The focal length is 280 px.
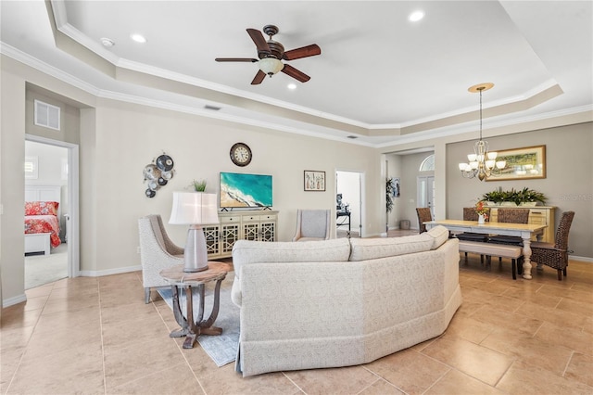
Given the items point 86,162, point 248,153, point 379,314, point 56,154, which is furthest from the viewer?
point 56,154

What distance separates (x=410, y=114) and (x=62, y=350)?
22.3 feet

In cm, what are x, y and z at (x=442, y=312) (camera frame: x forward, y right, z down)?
(239, 125, 98)

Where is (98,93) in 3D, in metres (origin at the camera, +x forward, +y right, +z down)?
(4.18, -2.96, -1.56)

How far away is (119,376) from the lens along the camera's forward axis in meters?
1.86

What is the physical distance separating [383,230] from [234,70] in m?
6.54

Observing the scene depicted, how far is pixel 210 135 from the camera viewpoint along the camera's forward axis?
527 cm

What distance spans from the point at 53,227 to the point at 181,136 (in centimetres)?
361

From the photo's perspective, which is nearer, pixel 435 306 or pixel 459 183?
pixel 435 306

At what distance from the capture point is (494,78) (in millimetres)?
4410

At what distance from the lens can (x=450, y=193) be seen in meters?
6.85

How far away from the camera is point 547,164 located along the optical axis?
5.48 metres

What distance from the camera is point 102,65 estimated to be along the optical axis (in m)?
3.66

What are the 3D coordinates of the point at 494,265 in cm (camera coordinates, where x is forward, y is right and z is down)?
(478, 338, 116)

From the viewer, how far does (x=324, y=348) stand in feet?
6.29

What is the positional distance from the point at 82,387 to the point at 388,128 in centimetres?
731

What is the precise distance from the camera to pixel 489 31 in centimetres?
313

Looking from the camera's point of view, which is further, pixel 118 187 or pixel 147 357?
pixel 118 187

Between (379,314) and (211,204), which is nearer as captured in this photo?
(379,314)

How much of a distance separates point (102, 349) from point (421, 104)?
613 cm

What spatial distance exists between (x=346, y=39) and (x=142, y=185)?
3.74 m

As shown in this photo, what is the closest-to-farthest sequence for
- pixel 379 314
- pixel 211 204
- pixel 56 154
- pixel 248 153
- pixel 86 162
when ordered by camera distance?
pixel 379 314
pixel 211 204
pixel 86 162
pixel 248 153
pixel 56 154

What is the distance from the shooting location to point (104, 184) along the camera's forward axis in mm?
4254
